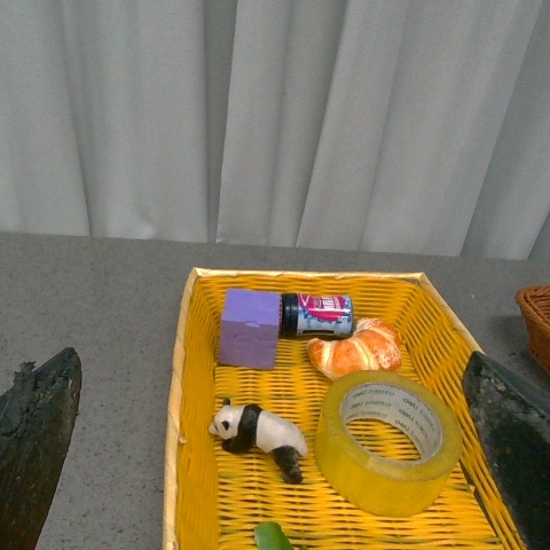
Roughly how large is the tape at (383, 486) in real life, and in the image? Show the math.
Actual size ≈ 11.9 cm
Edge pixels: (350, 501), (416, 383)
Apparent size = √((416 − 350)² + (501 − 383)²) = 135 px
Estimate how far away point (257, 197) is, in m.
0.665
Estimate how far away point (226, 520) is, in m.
0.344
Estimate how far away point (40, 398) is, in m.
0.080
